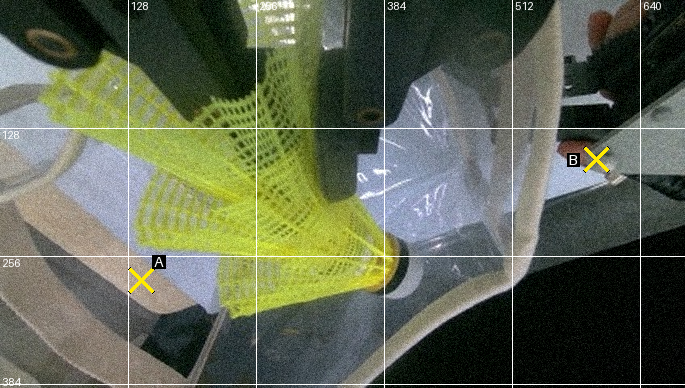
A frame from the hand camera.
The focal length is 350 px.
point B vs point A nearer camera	point B
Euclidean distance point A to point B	48.2 centimetres
